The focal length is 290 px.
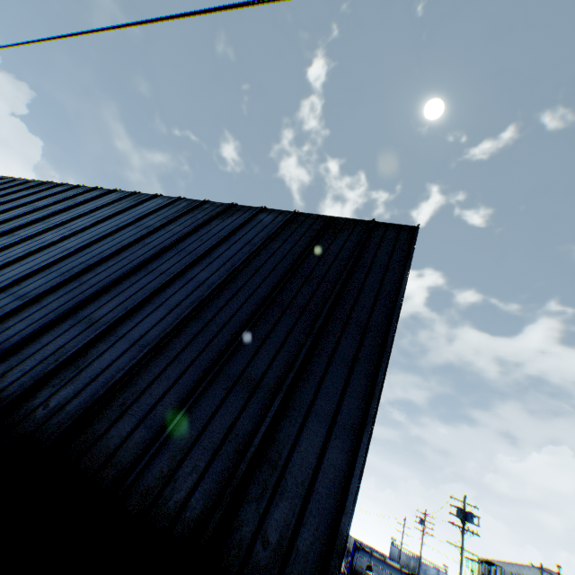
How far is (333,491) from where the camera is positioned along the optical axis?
3.74m

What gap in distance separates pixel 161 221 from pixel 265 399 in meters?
9.00

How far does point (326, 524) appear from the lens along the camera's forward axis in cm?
348

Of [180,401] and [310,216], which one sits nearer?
[180,401]

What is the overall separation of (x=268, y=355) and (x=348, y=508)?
108 inches

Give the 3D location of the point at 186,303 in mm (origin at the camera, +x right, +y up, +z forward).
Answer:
(-2482, -386, 7059)

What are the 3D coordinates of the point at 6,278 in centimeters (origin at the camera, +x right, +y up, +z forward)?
(-834, 25, 854)

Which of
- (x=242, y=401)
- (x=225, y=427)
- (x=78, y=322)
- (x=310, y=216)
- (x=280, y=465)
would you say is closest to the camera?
(x=280, y=465)

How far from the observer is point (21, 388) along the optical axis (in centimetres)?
536

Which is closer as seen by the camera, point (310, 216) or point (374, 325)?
point (374, 325)

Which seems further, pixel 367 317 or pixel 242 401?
pixel 367 317

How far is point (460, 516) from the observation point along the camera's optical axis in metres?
24.7

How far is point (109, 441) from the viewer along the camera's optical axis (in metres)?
4.46

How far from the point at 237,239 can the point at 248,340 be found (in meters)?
4.59

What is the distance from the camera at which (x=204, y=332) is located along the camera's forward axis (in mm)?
6207

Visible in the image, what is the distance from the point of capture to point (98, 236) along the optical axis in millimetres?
10477

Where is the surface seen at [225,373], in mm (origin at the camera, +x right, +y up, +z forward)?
(-1141, -1591, 5332)

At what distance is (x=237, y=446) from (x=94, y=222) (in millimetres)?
10960

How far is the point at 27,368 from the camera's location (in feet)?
18.8

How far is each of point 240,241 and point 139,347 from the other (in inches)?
185

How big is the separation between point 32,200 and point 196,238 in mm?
10577

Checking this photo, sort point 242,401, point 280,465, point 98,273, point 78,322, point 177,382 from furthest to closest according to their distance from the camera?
1. point 98,273
2. point 78,322
3. point 177,382
4. point 242,401
5. point 280,465

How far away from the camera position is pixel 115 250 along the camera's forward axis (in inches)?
366
